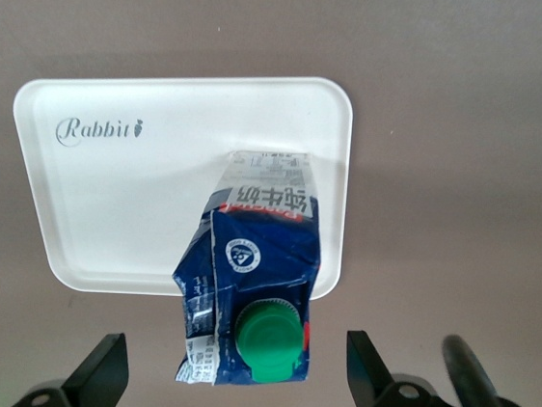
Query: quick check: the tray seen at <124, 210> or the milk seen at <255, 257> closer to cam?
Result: the milk
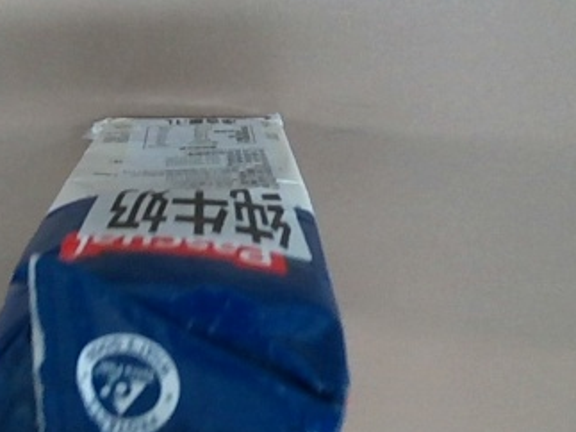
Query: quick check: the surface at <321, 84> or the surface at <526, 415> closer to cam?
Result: the surface at <321, 84>
